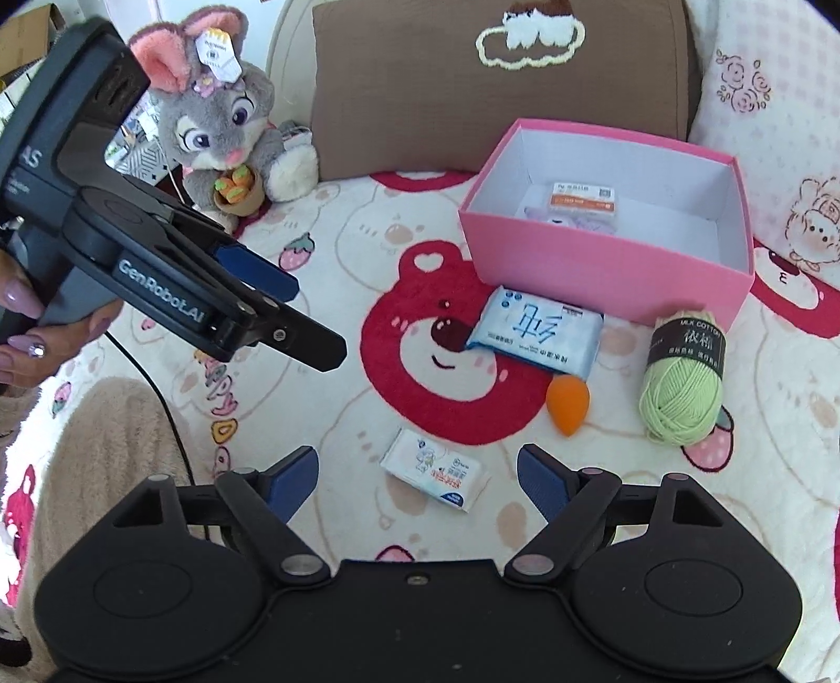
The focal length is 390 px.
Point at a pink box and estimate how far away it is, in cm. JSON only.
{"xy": [681, 181], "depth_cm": 36.6}
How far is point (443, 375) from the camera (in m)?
0.39
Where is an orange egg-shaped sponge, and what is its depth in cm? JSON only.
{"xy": [567, 397], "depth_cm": 31.8}
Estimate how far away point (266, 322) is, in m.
0.14
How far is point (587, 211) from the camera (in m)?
0.41
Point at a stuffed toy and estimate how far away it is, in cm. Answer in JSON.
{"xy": [214, 126], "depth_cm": 45.8}
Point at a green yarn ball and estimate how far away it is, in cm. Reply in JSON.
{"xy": [681, 402], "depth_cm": 24.9}
